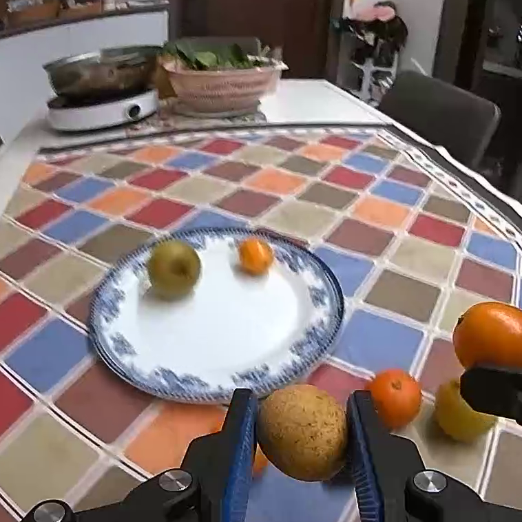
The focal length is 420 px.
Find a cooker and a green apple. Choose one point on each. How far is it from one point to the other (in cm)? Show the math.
Cooker: at (104, 93), depth ≈ 70.3 cm
Green apple: at (174, 268), depth ≈ 34.6 cm
Offset in the image plane ≈ 47.1 cm
Depth offset = 70.3 - 34.6 = 35.7 cm
Straight-line distance = sqrt(offset in the image plane^2 + depth offset^2) = sqrt(47.1^2 + 35.7^2) = 59.1 cm
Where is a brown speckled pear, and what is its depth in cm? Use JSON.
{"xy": [304, 432], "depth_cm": 10.8}
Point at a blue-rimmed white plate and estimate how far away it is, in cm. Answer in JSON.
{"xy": [224, 341], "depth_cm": 33.3}
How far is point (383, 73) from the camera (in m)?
2.05
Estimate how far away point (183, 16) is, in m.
1.90
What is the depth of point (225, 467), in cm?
8.9
